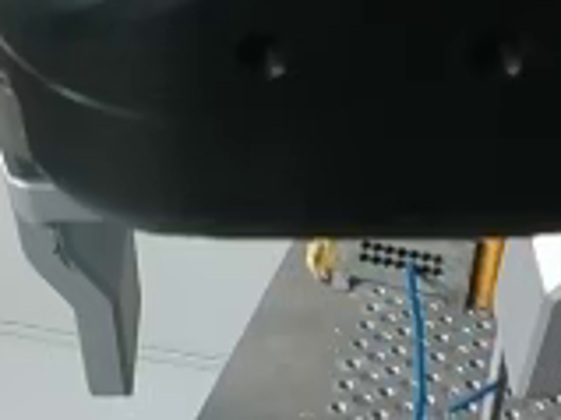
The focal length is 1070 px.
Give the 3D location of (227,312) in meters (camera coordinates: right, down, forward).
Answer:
(-0.085, 0.165, 1.717)

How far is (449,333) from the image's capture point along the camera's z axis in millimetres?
577

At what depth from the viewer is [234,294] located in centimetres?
169.8

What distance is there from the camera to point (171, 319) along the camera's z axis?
1.749 meters

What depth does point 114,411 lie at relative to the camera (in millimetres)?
1636

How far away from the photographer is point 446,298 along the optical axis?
0.608 meters

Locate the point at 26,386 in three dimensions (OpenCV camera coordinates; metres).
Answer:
(-0.406, 0.281, 1.682)

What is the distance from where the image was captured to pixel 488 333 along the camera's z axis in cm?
57.9

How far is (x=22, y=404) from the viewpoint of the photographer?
164.3 cm

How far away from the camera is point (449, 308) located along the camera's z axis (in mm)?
601

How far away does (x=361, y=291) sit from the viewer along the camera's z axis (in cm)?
61.4
